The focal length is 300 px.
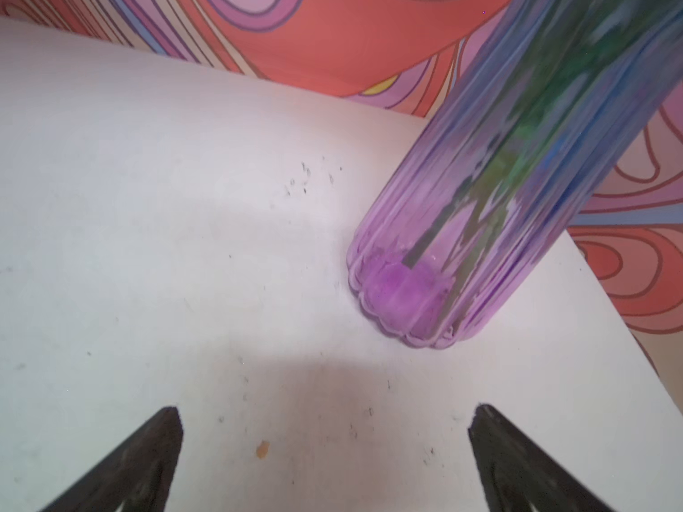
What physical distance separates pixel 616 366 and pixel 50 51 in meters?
0.612

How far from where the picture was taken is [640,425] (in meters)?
0.232

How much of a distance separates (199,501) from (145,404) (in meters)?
0.053

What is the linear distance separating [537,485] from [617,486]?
204mm

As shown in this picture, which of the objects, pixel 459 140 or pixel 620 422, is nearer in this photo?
pixel 459 140

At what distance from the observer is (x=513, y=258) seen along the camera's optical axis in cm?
15.3

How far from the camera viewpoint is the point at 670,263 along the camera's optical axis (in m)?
0.318

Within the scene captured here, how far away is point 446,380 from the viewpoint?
21.0cm

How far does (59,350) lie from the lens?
15.9 centimetres

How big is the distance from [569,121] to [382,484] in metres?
0.180

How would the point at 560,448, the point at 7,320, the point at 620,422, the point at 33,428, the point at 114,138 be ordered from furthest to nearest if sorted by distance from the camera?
the point at 114,138 > the point at 620,422 > the point at 560,448 > the point at 7,320 > the point at 33,428

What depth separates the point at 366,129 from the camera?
37.6 centimetres

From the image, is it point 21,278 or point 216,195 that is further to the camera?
point 216,195

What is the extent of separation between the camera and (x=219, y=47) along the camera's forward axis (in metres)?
0.386

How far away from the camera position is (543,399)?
0.222 meters

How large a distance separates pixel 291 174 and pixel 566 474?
269mm

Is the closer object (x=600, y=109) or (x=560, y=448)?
(x=600, y=109)

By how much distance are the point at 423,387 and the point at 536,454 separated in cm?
13.5

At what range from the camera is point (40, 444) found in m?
0.136

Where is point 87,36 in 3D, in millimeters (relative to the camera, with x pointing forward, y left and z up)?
(366, 326, 266)

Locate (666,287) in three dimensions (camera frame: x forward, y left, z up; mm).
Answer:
(319, -324, -29)

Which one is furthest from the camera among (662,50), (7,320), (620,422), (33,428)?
(620,422)

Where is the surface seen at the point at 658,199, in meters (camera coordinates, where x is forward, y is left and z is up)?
(0.335, -0.333, 0.056)
